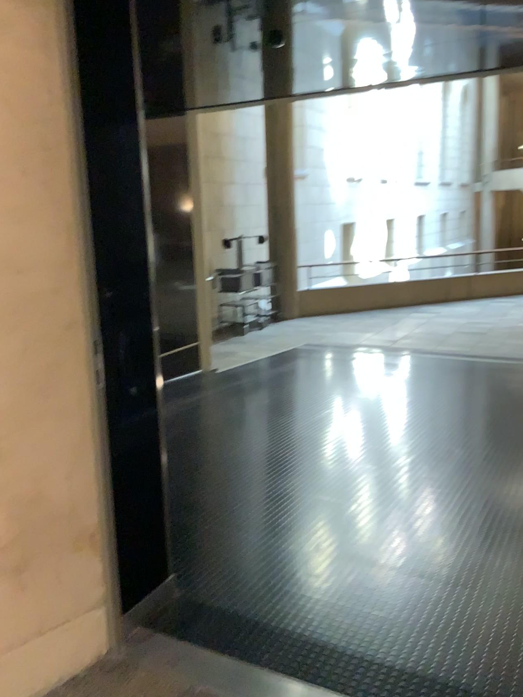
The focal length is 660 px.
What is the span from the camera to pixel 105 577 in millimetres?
2301

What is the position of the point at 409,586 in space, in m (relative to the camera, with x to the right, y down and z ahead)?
(0.60, 0.96, 2.69)

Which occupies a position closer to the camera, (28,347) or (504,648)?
(28,347)

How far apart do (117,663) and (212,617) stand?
39 cm

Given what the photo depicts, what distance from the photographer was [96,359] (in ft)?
7.02

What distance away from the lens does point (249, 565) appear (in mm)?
2874

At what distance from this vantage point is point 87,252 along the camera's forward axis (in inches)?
82.0

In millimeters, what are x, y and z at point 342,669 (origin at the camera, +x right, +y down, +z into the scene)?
(262, 1048, 2191)

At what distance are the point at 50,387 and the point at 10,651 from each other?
2.73ft

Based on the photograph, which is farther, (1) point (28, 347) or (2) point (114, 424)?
(2) point (114, 424)

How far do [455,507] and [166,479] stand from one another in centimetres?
161

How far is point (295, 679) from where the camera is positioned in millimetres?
2155

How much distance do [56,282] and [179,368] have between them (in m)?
0.66

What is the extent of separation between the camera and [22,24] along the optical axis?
1820mm

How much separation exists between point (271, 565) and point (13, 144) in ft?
6.48

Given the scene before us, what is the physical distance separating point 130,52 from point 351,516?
2.36 metres

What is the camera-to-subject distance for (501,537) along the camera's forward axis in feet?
10.2

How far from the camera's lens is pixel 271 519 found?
3.28 meters

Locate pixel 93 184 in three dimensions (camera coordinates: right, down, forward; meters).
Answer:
(-0.54, -0.53, 2.10)

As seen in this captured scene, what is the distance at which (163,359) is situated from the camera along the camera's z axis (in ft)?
8.11
